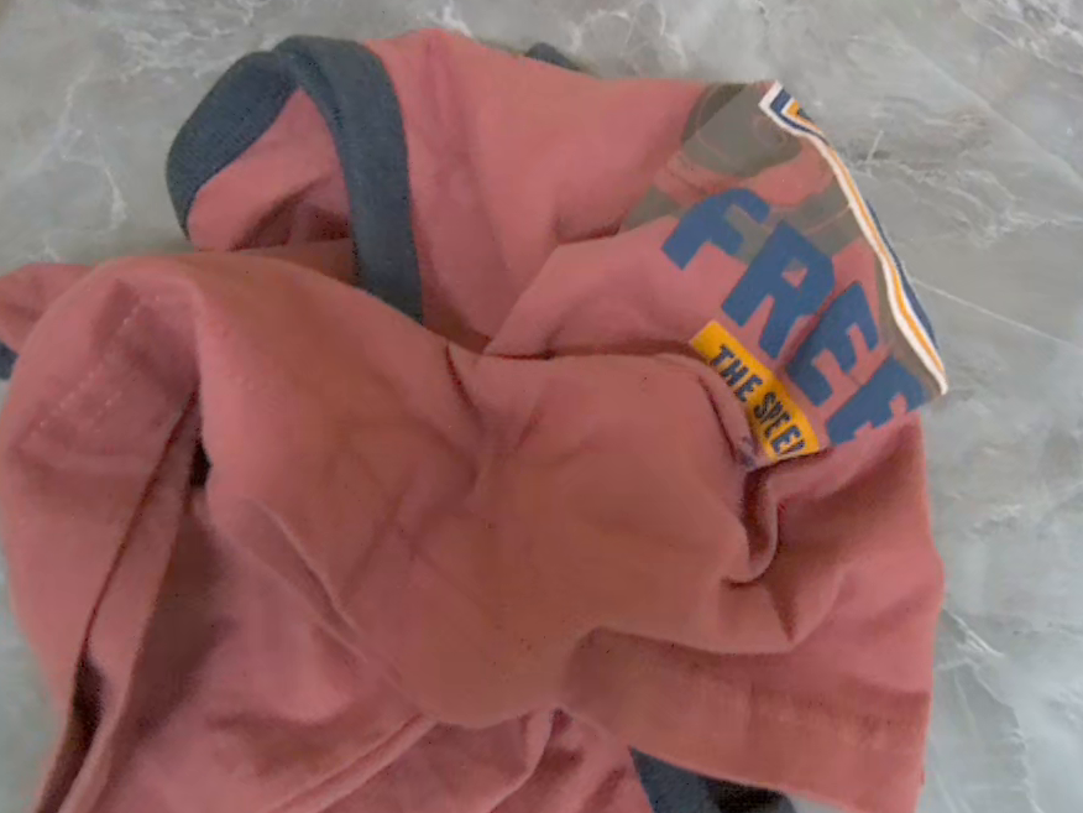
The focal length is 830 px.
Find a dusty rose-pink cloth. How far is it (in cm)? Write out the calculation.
Pixel: (396, 564)
Edges: (11, 592), (929, 520)
Size in the image = √((929 - 11)² + (592 - 520)²) = 921 px
Physical size ≈ 20.6 cm
Depth = focal length × physical size / size in the image = 830 × 20.6 / 921 = 18.6 cm
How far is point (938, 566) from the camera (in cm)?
20.6
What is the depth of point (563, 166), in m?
0.229
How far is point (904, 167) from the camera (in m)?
0.287
